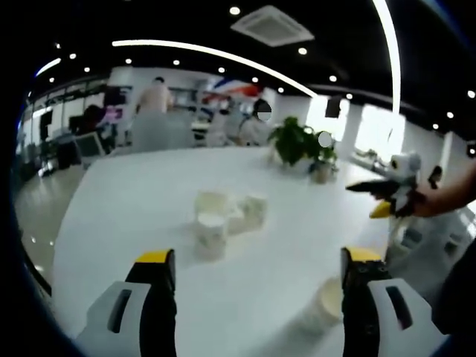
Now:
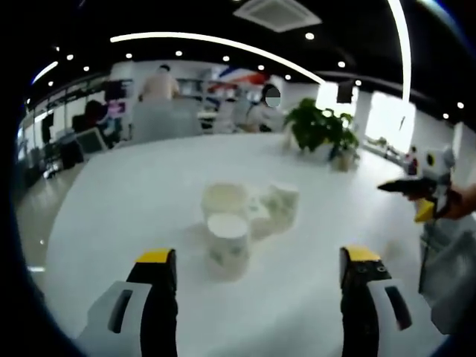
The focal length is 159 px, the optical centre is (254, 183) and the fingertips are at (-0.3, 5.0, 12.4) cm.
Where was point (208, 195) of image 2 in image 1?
[200, 198]
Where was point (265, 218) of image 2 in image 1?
[239, 218]
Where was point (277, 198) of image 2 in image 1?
[250, 203]
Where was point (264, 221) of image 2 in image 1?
[238, 220]
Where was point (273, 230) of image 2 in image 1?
[247, 228]
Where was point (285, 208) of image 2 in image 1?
[256, 211]
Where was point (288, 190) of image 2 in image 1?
[259, 198]
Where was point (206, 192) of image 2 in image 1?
[198, 196]
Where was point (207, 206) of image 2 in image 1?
[200, 206]
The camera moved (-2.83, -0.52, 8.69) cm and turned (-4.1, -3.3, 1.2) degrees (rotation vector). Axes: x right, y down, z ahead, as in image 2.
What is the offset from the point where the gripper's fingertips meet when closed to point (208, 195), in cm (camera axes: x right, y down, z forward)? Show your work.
Match in image 1: (200, 198)
Lens distortion: small
Without the rotation = (200, 198) rotated by (4.1, 3.3, -1.2) degrees = (210, 187)
Parallax in y = 187 - 195 = -8 px, too small to triangulate
Depth by eye ≈ 24.8 cm
Right of the camera ≈ -7.3 cm
Down from the camera ≈ 2.1 cm
Offset = (right, down, depth) - fingertips = (-7.3, 2.1, 24.8) - (-0.3, 5.0, 12.4) = (-7.0, -2.9, 12.4) cm
If I closed now, would that point be between the fingertips? no
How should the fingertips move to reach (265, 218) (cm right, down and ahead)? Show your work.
Match in image 1: (239, 218)
Lens distortion: small
Without the rotation = (239, 218) rotated by (4.1, 3.3, -1.2) degrees = (249, 206)
Parallax in x = 249 - 265 = -16 px
Pixels from centre = 249 - 254 = -5 px
Depth = (focal length · move right - pixels from centre · move ahead) / parallax = (159 · (-2.83) - (-5) · 8.69) / (-16) = (-449.97 - (-43.45)) / (-16) = -406.52 / (-16) = 25.4 cm
Right of the camera = (x - centre x) · depth / focal length = (265 - 254) · 25.4 / 159 = 1.8 cm
Down from the camera = (y - centre y) · depth / focal length = (218 - 183) · 25.4 / 159 = 5.6 cm
Offset = (right, down, depth) - fingertips = (1.8, 5.6, 25.4) - (-0.3, 5.0, 12.4) = (2.1, 0.6, 13.0) cm
If I closed now, would that point be between the fingertips? no
